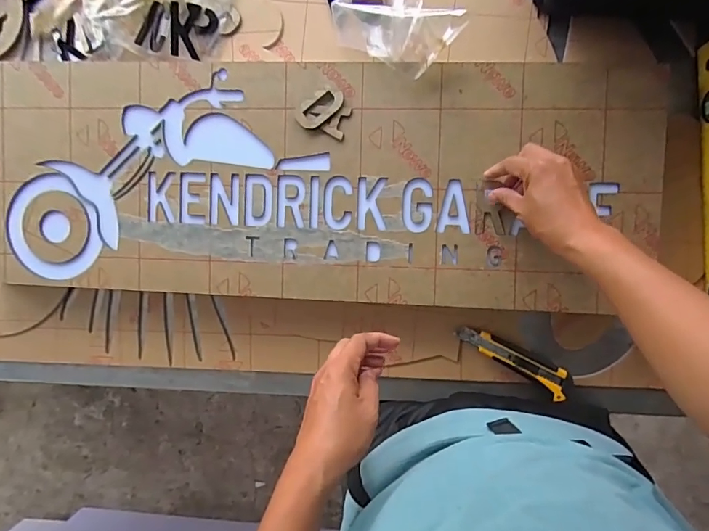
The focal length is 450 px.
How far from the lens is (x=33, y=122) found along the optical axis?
67.1cm

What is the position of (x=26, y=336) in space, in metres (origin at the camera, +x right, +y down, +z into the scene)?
(-0.493, 0.108, 0.740)

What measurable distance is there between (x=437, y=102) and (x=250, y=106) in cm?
24.4

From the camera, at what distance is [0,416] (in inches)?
66.09

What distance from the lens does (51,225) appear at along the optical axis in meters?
0.670

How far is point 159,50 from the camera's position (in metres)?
0.663

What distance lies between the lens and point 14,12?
2.352 ft

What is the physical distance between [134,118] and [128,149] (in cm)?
4.1

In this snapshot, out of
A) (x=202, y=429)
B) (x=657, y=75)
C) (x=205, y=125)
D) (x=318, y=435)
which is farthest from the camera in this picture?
(x=202, y=429)

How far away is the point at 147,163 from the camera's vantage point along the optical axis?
64.1 cm

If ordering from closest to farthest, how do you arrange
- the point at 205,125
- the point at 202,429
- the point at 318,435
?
1. the point at 318,435
2. the point at 205,125
3. the point at 202,429

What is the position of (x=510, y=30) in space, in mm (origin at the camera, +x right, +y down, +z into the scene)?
(206, -310, 578)

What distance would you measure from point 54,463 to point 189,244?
1419 mm

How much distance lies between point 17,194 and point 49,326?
19.6 cm

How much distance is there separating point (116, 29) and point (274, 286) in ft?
1.392

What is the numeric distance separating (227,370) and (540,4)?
0.654 m

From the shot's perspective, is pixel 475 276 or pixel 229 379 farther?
pixel 229 379

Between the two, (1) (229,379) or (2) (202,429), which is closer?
(1) (229,379)

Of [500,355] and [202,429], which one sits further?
[202,429]

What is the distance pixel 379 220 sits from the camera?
0.577 metres

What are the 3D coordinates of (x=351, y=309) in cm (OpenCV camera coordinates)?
(-0.3, 6.1, 62.8)

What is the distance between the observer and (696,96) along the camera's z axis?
20.86 inches

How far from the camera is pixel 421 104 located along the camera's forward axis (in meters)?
0.561
